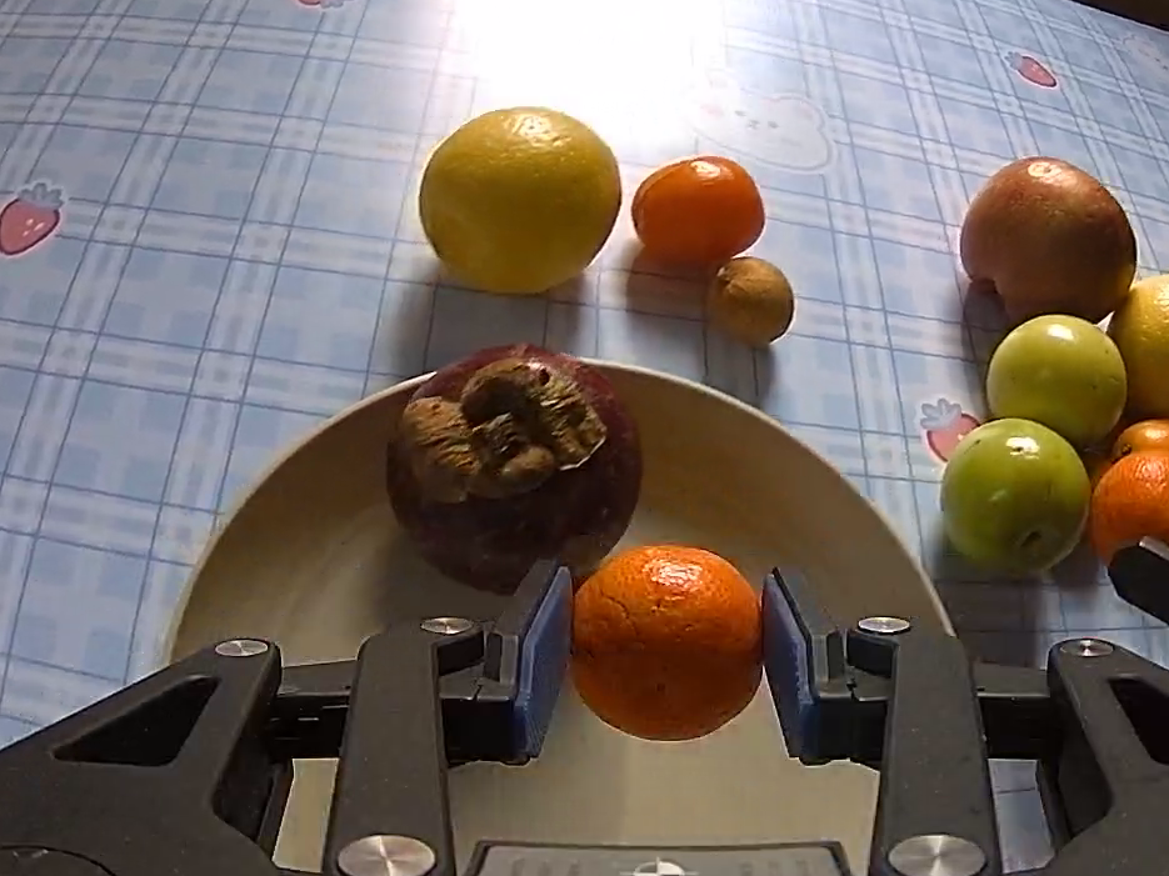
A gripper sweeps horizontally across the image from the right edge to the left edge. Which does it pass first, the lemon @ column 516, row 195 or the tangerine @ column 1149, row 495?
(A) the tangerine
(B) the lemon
A

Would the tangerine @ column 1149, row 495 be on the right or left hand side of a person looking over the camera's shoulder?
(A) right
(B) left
A

